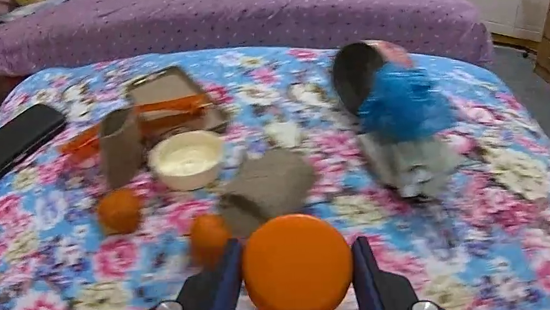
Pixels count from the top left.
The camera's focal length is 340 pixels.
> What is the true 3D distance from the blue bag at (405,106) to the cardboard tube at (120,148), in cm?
21.4 cm
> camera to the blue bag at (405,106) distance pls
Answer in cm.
23.2 cm
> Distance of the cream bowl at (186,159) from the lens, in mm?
277 mm
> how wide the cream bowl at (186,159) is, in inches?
2.4 in
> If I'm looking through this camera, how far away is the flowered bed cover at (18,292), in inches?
6.4 in
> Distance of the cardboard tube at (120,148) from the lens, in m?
0.237 m
